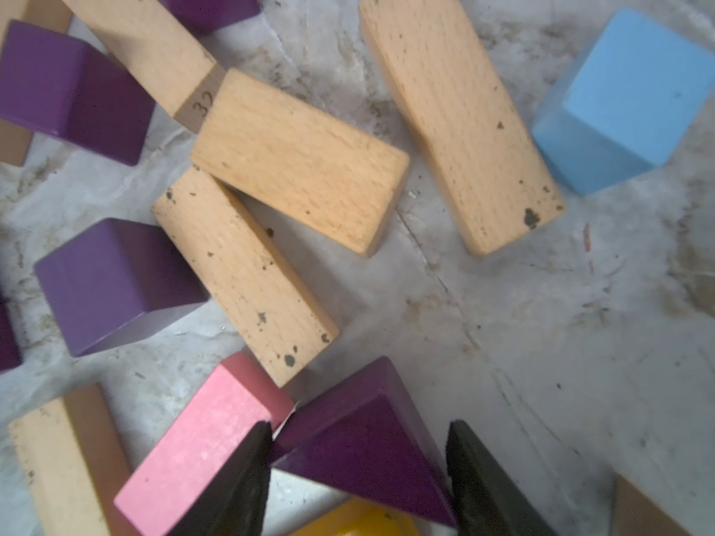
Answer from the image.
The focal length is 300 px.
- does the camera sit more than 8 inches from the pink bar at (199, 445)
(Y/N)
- N
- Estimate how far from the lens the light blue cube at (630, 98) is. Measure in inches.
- 3.0 inches
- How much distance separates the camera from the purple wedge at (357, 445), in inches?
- 2.9 inches
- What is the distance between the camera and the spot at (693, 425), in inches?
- 3.9 inches
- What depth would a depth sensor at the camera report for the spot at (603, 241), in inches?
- 4.1 inches
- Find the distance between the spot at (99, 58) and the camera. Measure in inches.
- 3.9 inches
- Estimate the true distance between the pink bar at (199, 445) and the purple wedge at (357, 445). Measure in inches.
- 2.4 inches
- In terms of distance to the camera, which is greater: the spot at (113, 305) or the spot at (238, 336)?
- The spot at (238, 336)
